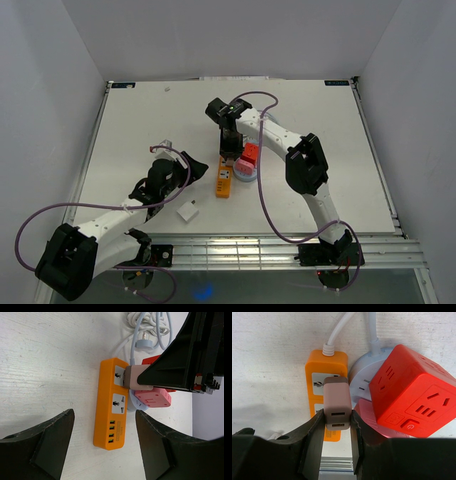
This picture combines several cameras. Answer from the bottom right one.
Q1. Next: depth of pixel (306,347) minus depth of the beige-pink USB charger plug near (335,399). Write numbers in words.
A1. four centimetres

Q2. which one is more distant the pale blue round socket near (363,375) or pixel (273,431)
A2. pixel (273,431)

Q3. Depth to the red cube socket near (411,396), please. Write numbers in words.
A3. ten centimetres

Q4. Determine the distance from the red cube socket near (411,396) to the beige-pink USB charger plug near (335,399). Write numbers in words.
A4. six centimetres

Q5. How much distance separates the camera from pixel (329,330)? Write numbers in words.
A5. sixteen centimetres

